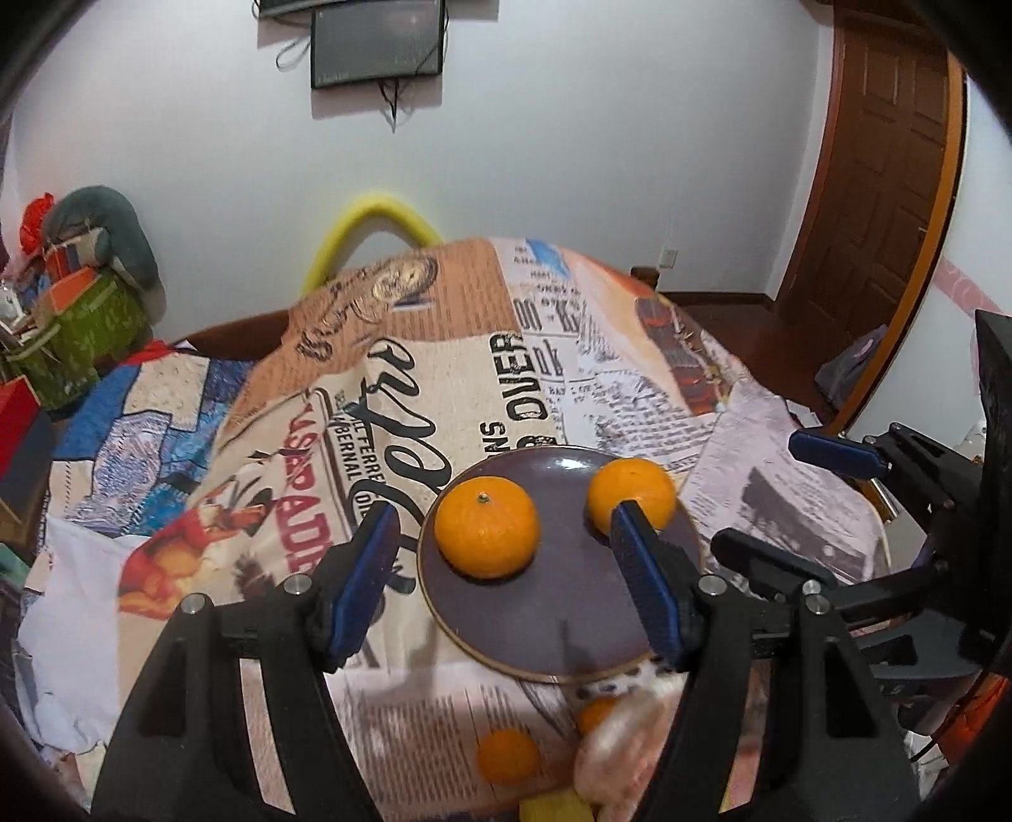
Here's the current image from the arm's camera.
[request] camera to the newspaper-print cloth near (423, 363) distance pls
(in m) Number only.
[reply] 0.408
[request] Determine the physical width of the orange near (486, 520). (in m) Number only.
[reply] 0.064
[request] Depth estimate for the orange near (486, 520), please. (in m) Number only.
[reply] 0.222
